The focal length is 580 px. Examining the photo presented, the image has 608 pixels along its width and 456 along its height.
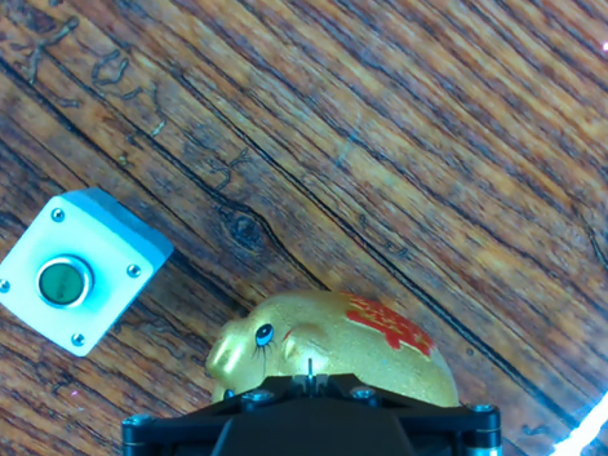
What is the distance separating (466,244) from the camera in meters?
0.428

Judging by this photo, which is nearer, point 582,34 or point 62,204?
point 62,204

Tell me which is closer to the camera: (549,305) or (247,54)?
(247,54)

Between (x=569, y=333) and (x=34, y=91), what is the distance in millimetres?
424

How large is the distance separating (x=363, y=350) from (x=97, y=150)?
22.8 cm

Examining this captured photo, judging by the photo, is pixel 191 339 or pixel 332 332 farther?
pixel 191 339

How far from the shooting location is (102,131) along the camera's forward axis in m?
0.404

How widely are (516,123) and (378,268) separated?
0.471ft

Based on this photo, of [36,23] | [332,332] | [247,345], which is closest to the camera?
[332,332]

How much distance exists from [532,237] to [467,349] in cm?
9.7

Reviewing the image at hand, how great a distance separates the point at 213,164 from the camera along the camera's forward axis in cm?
41.1

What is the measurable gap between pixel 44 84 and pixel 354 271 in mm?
249

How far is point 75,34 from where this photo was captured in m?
0.394

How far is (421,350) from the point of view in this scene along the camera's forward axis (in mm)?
348

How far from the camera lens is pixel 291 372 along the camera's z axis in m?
0.320

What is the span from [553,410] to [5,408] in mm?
413

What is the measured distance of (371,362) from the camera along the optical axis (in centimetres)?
32.5

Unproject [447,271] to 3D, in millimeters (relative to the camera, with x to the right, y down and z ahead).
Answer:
(106, 33, 431)

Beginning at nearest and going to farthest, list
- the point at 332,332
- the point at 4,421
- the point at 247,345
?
the point at 332,332
the point at 247,345
the point at 4,421

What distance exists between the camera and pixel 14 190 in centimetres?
40.7

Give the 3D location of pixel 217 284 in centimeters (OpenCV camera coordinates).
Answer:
(-6.3, 4.1, 42.4)

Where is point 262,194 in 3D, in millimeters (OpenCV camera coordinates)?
(-29, -24, 416)

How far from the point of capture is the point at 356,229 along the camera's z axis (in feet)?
1.388
